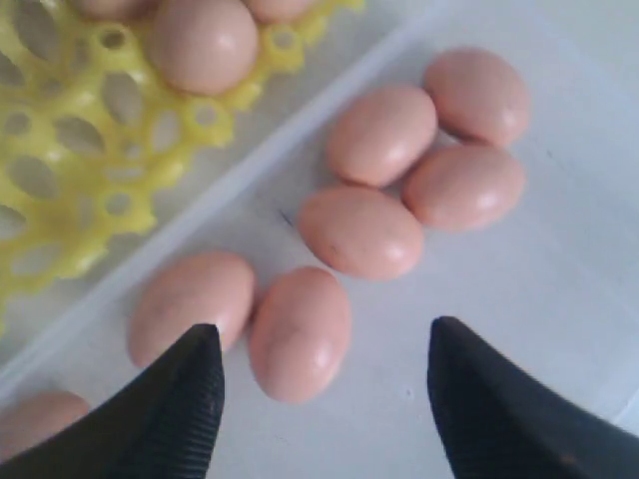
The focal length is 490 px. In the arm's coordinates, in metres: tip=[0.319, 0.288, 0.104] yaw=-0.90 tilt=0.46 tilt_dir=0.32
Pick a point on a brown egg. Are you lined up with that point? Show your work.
Brown egg: at (301, 334)
Where the gripper would land: (284, 315)
Error right in the picture ≈ 0.006 m
Error up in the picture ≈ -0.007 m
Picture right, in the arm's axes = (cos(yaw), sin(yaw)) = (cos(-0.90), sin(-0.90)) = (0.622, -0.783)
Picture up, in the arm's axes = (-sin(yaw), cos(yaw)) = (0.783, 0.622)
Move = error right * picture right + error up * picture up = 0.006 * (0.622, -0.783) + (-0.007) * (0.783, 0.622) = (-0.002, -0.009) m
New position = tip + move = (0.319, 0.288) + (-0.002, -0.009) = (0.317, 0.279) m
Distance to move = sqrt((-0.002)^2 + (-0.009)^2) = 0.009 m
Lined up (within 0.02 m)? 0.009 < 0.02, so yes
